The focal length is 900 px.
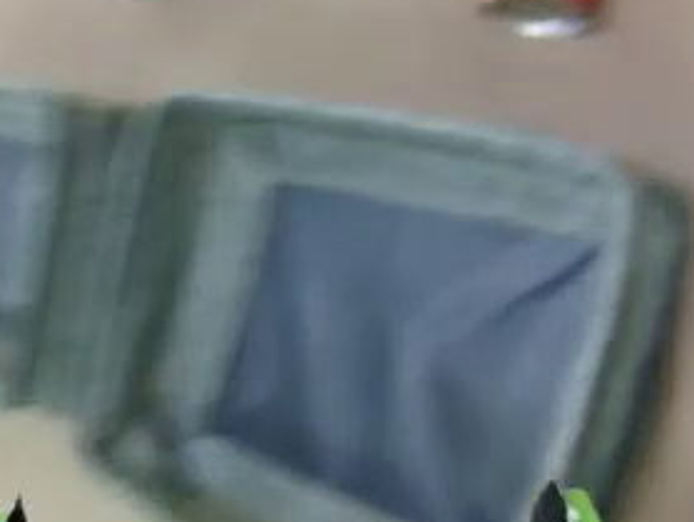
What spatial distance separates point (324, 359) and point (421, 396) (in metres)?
0.065

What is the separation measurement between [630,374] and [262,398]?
0.231 m

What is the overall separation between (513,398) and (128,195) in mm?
234

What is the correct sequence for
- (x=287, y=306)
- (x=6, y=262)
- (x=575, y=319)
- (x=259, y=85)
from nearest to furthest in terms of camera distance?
(x=575, y=319)
(x=287, y=306)
(x=259, y=85)
(x=6, y=262)

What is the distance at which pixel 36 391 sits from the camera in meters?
0.581

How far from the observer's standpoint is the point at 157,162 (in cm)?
50.2

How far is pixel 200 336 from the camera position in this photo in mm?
540

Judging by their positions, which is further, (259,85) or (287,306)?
(259,85)

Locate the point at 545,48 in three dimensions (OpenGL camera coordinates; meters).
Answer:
(0.100, 0.104, -0.439)

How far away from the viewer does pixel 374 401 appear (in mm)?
472

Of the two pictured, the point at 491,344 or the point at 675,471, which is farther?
the point at 491,344

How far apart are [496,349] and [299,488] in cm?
13.9

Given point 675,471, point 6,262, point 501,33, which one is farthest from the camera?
point 6,262

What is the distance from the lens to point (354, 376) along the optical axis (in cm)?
48.1

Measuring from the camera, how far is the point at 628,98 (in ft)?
1.347

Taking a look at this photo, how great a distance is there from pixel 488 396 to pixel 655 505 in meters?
0.096

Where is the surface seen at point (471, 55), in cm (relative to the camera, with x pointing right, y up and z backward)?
(6.6, 10.6, -46.6)

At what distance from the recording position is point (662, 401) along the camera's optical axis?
0.386 metres

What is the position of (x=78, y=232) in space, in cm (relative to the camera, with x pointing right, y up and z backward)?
(-17.4, 1.9, -57.9)

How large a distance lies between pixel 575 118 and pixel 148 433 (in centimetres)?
30.2

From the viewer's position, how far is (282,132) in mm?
521

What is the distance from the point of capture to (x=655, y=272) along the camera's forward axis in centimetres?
35.4

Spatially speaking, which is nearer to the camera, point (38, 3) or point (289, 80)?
point (289, 80)
